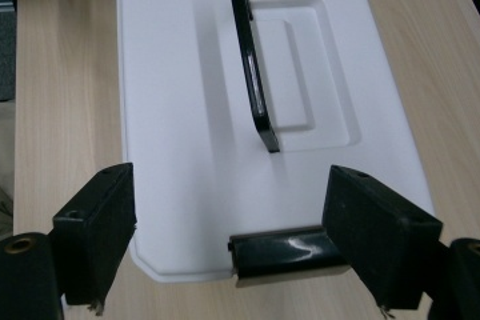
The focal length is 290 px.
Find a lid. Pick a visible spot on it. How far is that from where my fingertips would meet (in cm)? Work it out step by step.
Where the fingertips would meet: pixel (224, 176), depth ≈ 11.2 cm
Lid: pixel (186, 134), depth ≈ 17.1 cm
Forward = object depth − fingertip depth = 17.1 − 11.2 = 5.9 cm
Right of the fingertips ≈ -1.8 cm
Down from the fingertips ≈ -2.2 cm
Distance = √(forward² + right² + down²) = √(5.9² + (-1.8)² + (-2.2)²) = 6.5 cm
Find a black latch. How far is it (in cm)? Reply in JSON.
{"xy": [282, 255], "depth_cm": 15.5}
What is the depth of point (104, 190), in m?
0.079
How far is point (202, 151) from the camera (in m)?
0.169
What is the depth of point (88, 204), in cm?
7.2
